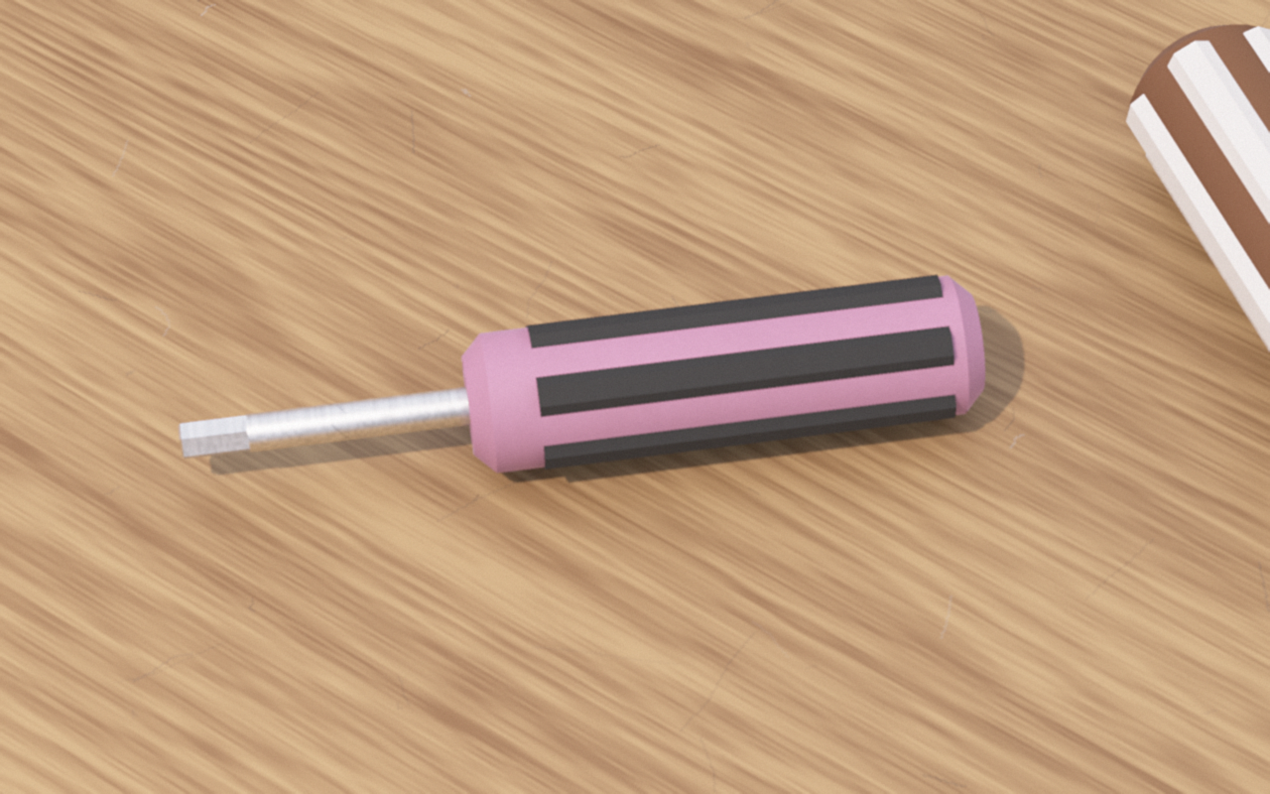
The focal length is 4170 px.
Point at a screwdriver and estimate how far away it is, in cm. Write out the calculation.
Pixel: (672, 380)
Edges: (179, 441), (983, 341)
Size in the image = sqrt((983 - 179)^2 + (441 - 341)^2) = 810 px
Actual size: about 11.8 cm
Distance = focal length * actual size / size in the image = 4170 * 11.8 / 810 = 60.7 cm
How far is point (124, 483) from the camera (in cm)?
62.2
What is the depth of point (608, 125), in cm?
66.2
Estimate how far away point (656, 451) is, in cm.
61.1
